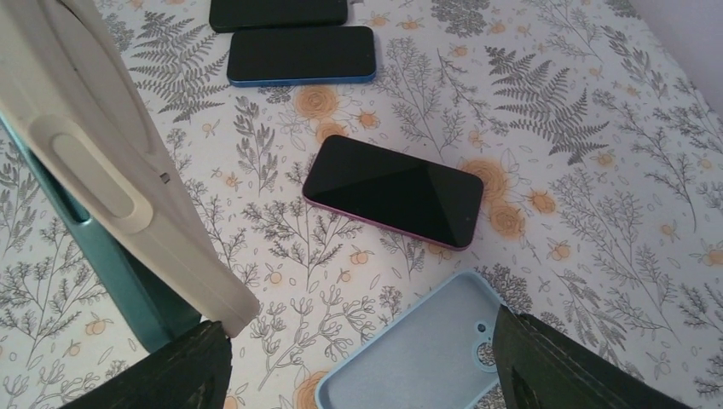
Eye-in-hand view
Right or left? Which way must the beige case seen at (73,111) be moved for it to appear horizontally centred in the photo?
right

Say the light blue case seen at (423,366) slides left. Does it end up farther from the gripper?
no

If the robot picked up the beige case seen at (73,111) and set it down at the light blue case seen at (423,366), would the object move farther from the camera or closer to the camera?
farther

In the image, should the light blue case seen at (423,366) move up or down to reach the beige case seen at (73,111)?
up

